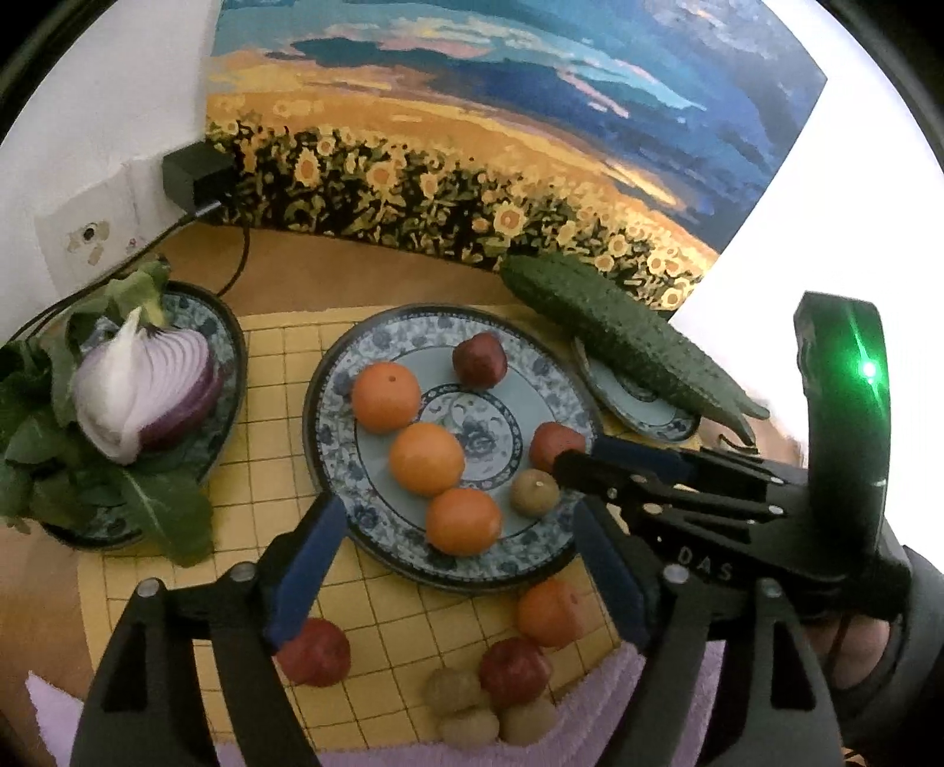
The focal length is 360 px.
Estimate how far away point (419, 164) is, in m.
0.231
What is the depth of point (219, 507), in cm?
14.2
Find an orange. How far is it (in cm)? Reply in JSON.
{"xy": [384, 395], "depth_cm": 16.5}
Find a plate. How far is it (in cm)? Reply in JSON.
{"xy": [496, 422], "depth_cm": 21.2}
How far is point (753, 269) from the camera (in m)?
0.266
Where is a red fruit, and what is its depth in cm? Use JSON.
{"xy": [316, 659], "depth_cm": 10.1}
